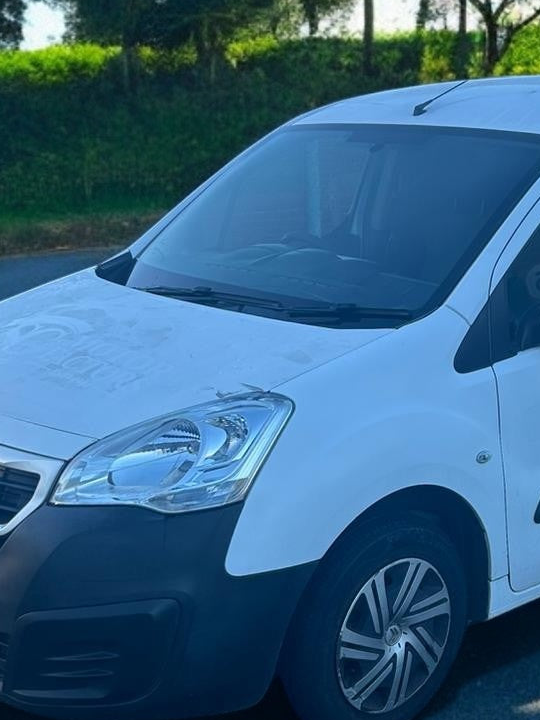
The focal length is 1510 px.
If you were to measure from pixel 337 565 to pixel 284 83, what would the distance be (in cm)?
2534

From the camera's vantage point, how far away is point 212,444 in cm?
388

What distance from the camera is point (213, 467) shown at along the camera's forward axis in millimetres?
3851

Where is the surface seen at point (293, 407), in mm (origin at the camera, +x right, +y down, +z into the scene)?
(62, 124, 3942)

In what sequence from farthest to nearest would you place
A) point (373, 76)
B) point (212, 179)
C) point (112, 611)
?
point (373, 76) > point (212, 179) > point (112, 611)

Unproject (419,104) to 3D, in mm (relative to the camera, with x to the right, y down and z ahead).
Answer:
(532, -908, 5390)

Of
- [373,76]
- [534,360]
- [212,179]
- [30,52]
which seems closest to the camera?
[534,360]

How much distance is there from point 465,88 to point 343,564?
2.18m

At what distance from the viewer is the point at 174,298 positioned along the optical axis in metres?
4.82

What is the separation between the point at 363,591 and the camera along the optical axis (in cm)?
407

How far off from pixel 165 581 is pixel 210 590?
116 millimetres

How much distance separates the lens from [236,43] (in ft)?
92.6

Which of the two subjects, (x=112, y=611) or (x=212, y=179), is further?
(x=212, y=179)

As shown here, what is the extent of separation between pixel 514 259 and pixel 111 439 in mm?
1379

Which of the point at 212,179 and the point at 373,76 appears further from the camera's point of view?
the point at 373,76

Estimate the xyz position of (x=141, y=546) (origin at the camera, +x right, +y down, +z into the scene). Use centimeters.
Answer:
(-32, 46, 377)

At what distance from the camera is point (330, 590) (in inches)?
157

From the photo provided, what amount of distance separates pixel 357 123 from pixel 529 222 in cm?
108

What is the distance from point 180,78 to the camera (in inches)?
1047

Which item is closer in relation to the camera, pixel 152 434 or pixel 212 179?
pixel 152 434

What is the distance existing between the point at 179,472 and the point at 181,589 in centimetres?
30

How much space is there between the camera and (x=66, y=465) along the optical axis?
385 cm

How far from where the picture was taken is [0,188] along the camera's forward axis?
20.4 m
